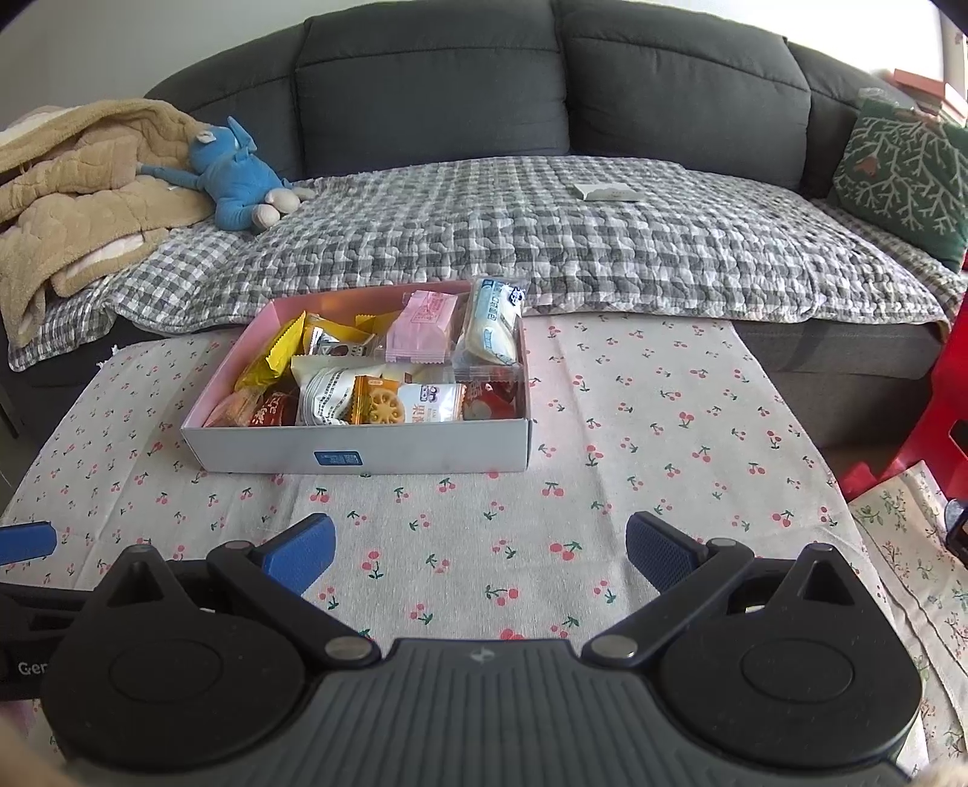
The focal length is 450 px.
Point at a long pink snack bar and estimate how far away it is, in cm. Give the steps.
Pixel: (418, 337)
Edges: (392, 323), (451, 332)
Size in the image = √((451 − 392)² + (332 − 323)²) = 60 px
True size ≈ 3.9 cm
Distance from the camera = focal length × true size / size in the image = 450 × 3.9 / 60 = 29.2 cm
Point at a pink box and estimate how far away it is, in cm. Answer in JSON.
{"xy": [499, 447], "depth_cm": 27.5}
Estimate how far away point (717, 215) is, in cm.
46.3
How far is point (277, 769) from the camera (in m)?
0.03
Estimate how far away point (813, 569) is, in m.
0.07
